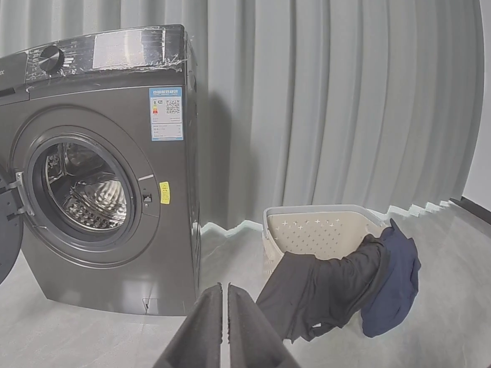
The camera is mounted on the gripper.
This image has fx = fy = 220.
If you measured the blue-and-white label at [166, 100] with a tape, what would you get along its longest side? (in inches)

That's around 4 inches.

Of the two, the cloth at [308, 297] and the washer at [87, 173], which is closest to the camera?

Should be the cloth.

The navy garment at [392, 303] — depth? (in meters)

The camera is 0.45 meters from the navy garment at [392, 303].

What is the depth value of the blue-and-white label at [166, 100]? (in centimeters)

Depth: 43 centimeters.

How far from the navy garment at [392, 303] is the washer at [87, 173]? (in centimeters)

Estimated: 114 centimeters.

